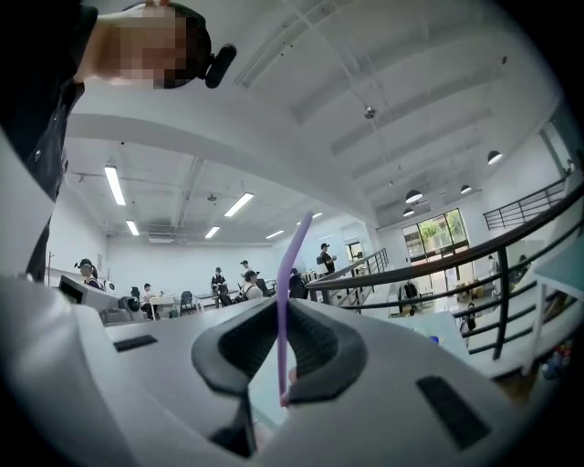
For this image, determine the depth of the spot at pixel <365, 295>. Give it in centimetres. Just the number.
243.9
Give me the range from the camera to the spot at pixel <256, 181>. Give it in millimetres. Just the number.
3696
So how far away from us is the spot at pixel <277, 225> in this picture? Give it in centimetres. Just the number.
715.7
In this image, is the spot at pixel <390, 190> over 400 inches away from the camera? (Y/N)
N.
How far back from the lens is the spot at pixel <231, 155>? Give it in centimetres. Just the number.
102.2
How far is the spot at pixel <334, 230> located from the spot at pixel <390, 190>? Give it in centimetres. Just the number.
312.5
